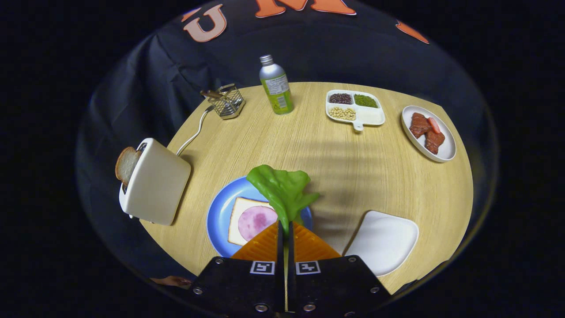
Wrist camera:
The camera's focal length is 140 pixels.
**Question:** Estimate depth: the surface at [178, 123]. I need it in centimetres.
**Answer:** 77.1 cm

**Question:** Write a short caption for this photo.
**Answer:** A robot gripper holds a green leaf over a sandwich in the making on a wooden table.

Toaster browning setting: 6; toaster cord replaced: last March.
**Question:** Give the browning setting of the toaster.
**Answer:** The toaster's browning setting is 6.

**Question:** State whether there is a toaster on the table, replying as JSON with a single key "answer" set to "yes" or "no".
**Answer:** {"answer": "yes"}

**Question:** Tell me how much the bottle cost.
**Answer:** The photo doesn't show what the bottle cost, so I can't tell.

